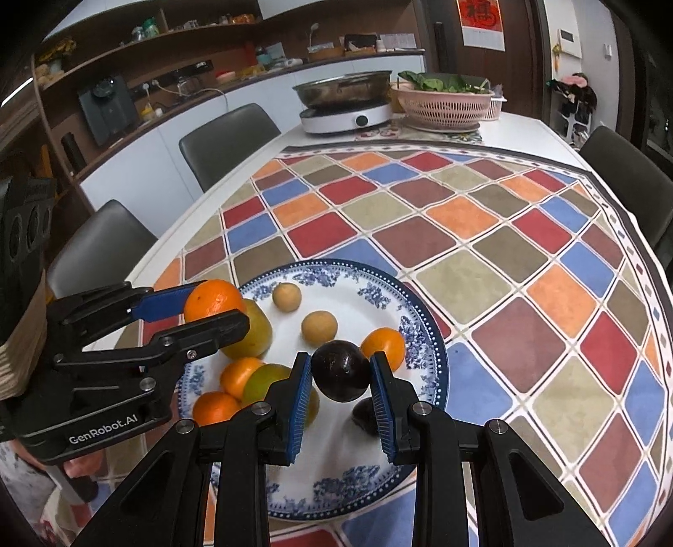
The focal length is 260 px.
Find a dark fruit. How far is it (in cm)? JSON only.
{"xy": [340, 367], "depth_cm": 10.7}
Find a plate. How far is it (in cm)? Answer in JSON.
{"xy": [342, 470], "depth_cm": 13.3}
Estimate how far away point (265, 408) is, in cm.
7.8
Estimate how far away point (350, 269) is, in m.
0.234
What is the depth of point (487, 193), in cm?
29.8
